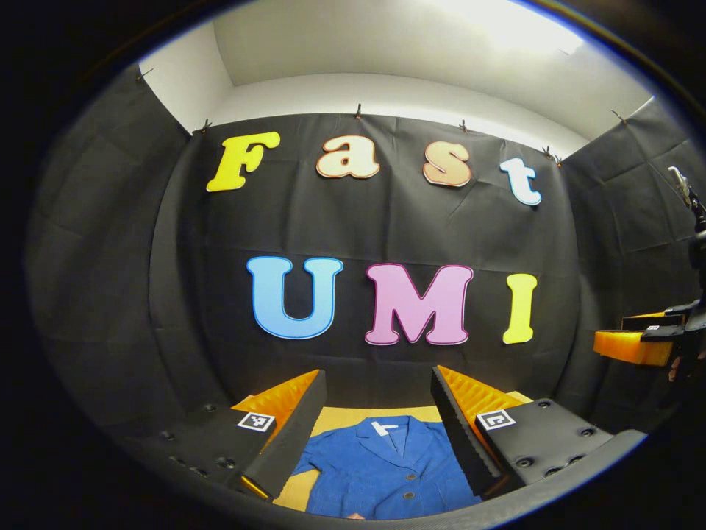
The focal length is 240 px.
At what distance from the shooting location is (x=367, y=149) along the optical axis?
0.85 meters

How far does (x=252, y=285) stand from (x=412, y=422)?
0.77 m

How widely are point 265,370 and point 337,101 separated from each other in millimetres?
1399

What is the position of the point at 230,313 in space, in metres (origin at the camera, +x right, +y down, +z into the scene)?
(-0.459, 0.197, 0.774)

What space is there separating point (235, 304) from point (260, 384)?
0.37 meters

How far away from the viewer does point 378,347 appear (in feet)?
2.48

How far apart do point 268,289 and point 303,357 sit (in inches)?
11.54

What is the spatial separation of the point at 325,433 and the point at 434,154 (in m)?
1.23

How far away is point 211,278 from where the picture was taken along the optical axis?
0.78m

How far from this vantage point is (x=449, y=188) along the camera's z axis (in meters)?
0.81

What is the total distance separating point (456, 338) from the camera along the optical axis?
0.73 meters

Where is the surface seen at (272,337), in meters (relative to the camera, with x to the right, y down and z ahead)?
(-0.291, 0.287, 0.765)

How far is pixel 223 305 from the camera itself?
2.547ft

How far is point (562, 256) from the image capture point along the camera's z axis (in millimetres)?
748

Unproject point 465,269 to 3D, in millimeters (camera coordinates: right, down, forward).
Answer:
(392, 15, 752)

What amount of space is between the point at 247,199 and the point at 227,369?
0.76 m

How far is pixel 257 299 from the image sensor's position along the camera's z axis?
2.522ft

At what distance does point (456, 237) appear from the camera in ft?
2.53
